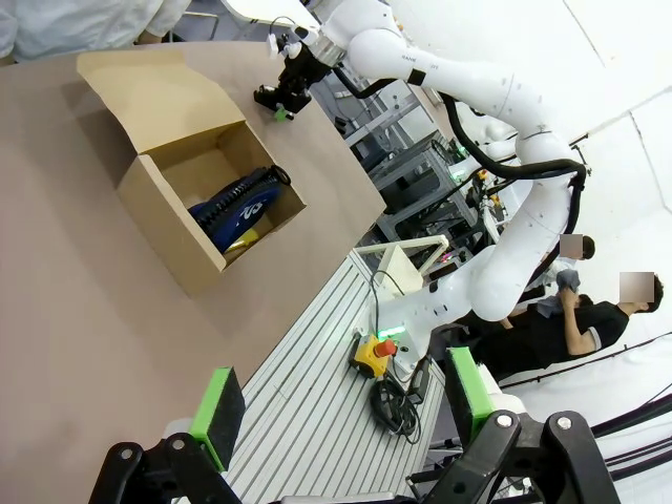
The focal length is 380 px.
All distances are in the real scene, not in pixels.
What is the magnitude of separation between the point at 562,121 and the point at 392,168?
228.2 cm

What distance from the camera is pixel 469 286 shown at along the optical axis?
0.862 meters

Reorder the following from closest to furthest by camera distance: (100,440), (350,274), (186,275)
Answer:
(100,440) < (186,275) < (350,274)

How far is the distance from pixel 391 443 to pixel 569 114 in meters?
3.937

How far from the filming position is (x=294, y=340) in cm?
77.9

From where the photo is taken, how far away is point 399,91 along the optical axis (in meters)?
3.625

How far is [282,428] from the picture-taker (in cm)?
66.4

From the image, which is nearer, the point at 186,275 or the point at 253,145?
the point at 186,275

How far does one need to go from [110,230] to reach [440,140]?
2599 mm

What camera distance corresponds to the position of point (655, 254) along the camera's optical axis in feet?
9.372

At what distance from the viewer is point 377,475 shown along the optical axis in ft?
2.596

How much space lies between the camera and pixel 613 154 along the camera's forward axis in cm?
331.1

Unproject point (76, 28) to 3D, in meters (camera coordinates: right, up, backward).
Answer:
(-0.433, 0.378, -0.434)

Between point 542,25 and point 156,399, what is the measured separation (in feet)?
14.050

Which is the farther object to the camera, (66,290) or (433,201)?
(433,201)

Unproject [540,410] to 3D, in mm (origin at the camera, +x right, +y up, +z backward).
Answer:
(1543, -1165, -2451)

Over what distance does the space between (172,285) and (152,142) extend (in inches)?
7.44

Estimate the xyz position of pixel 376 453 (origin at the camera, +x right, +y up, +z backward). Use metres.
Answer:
(0.092, -0.469, -0.824)

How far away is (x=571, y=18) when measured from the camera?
2781 mm

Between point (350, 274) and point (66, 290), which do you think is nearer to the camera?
point (66, 290)

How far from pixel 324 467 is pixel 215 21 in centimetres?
246.8

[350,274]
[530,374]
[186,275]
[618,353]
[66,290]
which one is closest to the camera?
[66,290]

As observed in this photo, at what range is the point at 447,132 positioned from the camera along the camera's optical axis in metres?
2.286
